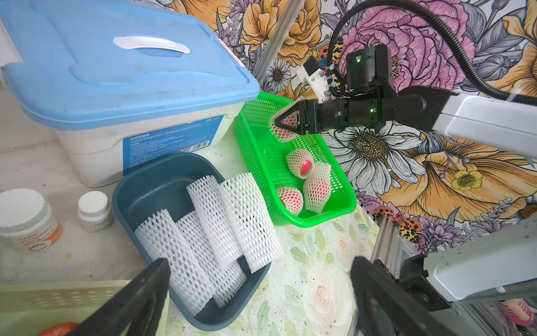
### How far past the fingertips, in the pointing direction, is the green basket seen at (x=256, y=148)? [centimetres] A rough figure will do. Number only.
31

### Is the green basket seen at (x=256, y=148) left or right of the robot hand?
left

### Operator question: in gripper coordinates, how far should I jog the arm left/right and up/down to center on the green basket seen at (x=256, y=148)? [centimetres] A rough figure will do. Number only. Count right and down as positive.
[-1, 7]

